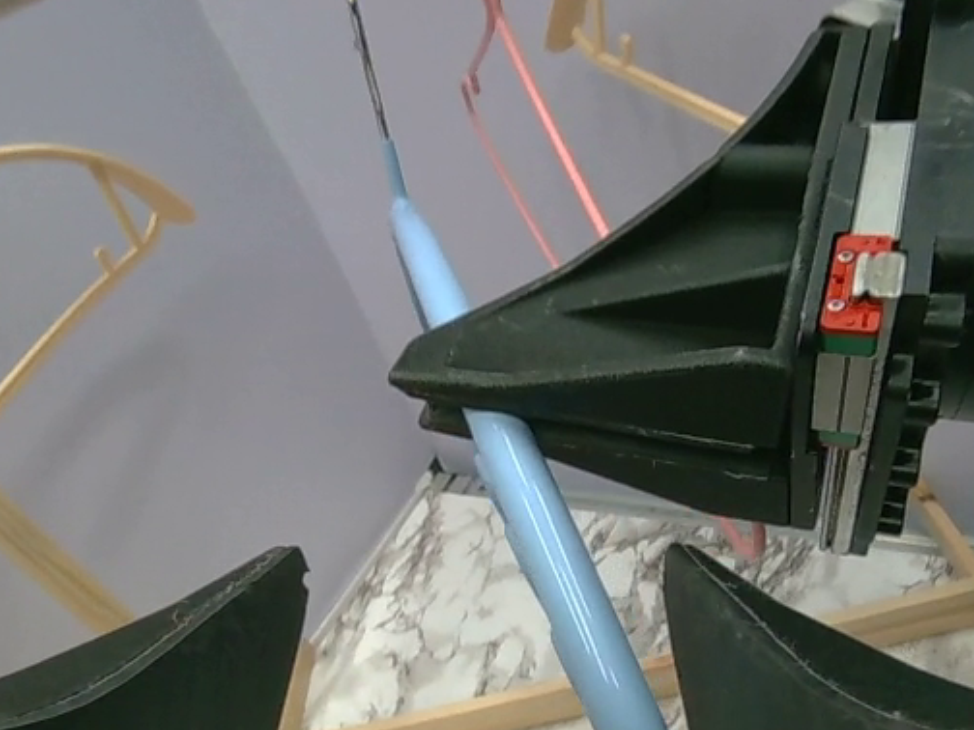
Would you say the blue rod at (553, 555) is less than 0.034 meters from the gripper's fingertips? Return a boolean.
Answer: True
